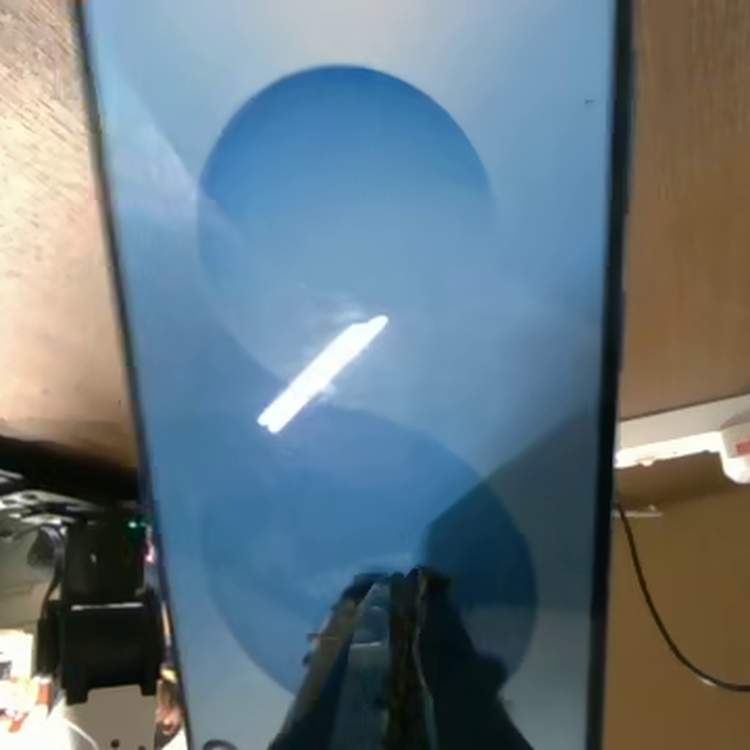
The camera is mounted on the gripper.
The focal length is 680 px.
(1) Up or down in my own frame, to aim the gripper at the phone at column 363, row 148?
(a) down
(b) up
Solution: b
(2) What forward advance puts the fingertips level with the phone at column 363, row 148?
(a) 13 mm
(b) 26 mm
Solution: a
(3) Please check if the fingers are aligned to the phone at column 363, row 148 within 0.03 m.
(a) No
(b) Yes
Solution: a
